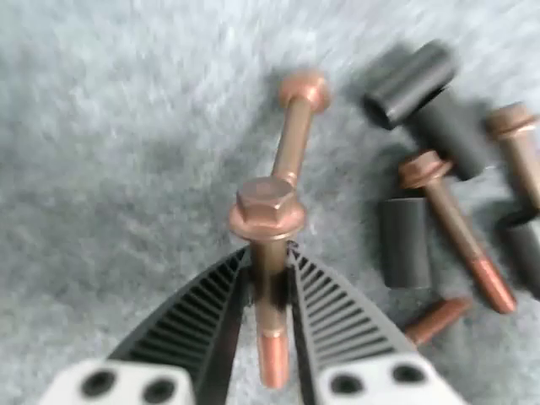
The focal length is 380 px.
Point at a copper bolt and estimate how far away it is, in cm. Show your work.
Location: (267, 214)
Endpoints: (229, 220), (297, 230)
Span in the image = sqrt((297 - 229)^2 + (230 - 220)^2) = 69 px
Real span: about 1.9 cm
Distance from the camera = focal length * real span / span in the image = 380 * 1.9 / 69 = 10.5 cm
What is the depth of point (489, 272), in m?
0.151
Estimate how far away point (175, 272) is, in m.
0.148
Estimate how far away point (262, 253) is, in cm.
10.8
